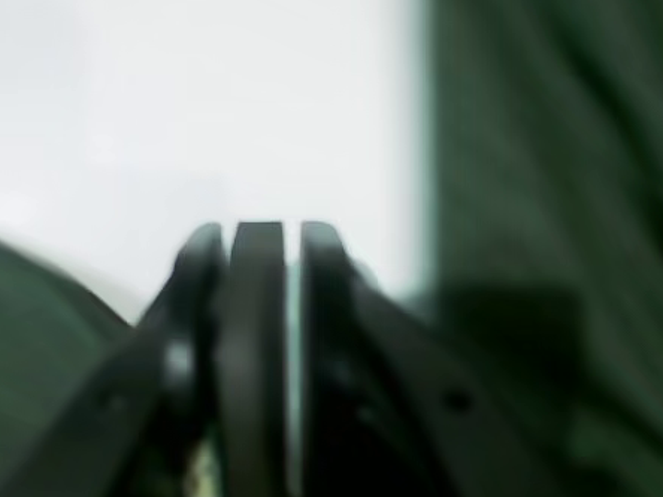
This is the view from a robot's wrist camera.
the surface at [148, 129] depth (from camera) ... 6.6in
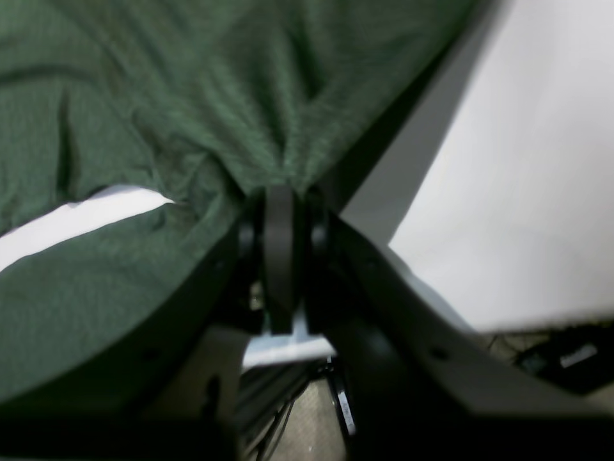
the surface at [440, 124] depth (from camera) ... 5.2in
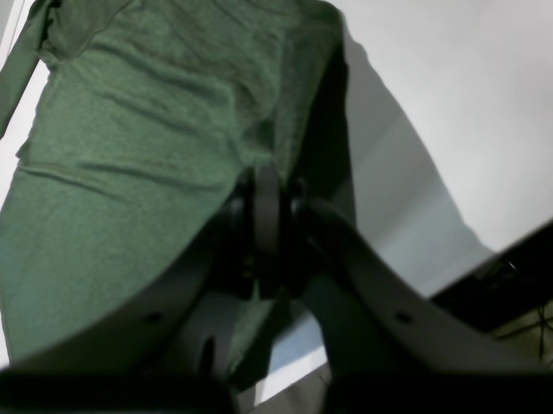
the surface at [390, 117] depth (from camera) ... 6.2in
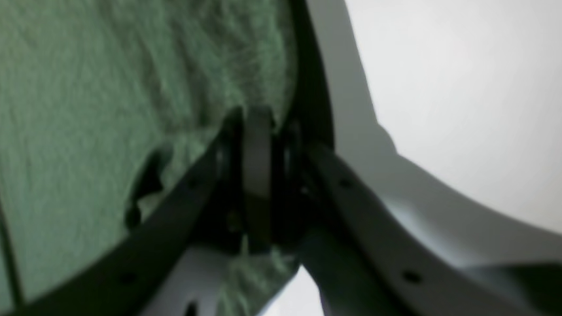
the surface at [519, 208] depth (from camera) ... 3.3in
